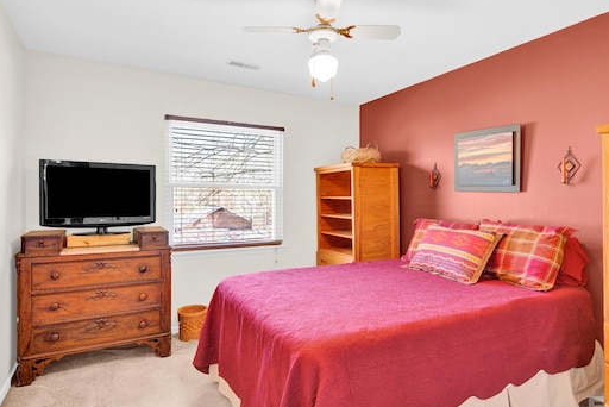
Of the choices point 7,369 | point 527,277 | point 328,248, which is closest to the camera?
point 527,277

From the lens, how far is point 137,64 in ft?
11.8

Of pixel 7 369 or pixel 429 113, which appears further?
pixel 429 113

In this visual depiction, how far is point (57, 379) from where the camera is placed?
2870 mm

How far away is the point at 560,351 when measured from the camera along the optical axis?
2061mm

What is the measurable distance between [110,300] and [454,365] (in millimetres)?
2583

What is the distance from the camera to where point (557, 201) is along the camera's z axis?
2.65 m

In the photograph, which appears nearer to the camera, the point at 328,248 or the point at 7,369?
the point at 7,369

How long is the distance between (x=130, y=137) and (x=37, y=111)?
70 centimetres

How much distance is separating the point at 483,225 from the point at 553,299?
0.91m

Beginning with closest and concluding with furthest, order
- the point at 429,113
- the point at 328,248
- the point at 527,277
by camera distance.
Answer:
1. the point at 527,277
2. the point at 429,113
3. the point at 328,248

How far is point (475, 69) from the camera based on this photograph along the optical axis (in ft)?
10.8

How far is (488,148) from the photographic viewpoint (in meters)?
3.13

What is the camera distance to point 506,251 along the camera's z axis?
254 cm

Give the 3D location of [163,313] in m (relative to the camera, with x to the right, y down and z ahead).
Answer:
(-1.15, 0.91, 3.24)

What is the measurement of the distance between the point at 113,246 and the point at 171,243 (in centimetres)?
70

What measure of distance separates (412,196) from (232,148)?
6.49ft

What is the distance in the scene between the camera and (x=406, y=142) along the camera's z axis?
4.10 m

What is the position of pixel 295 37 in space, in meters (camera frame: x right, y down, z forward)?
(-0.06, -1.23, 2.90)

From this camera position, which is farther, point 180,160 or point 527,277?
point 180,160

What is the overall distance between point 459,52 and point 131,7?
241 cm

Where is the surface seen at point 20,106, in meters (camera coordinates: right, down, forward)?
(-2.18, -0.74, 3.16)

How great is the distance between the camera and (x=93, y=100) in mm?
3547
